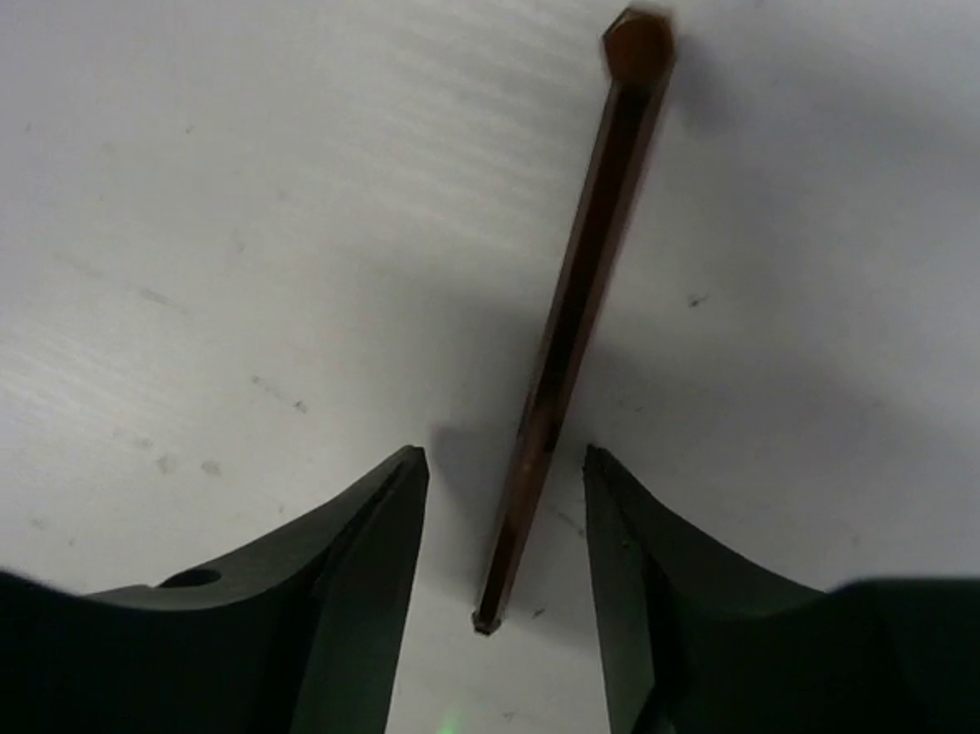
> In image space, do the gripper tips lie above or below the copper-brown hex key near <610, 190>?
Below
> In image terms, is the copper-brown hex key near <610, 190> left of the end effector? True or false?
False
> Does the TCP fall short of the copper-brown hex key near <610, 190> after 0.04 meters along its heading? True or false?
False
